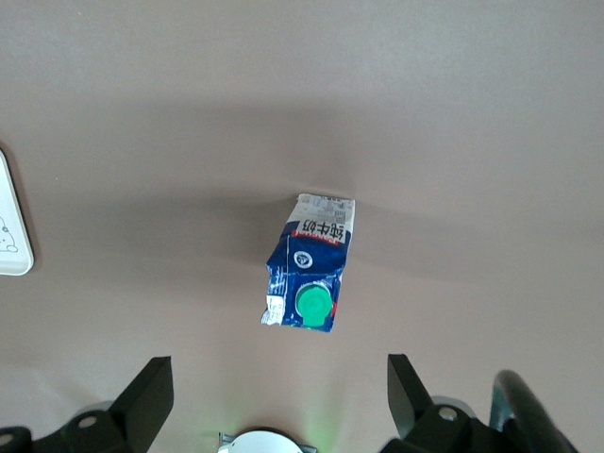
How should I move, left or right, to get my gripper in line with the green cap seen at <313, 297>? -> right
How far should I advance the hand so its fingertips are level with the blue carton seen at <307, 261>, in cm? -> 16.3
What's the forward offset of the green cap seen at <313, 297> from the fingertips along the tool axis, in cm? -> 14.9
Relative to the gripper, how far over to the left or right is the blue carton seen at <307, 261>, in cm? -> right: 1.5
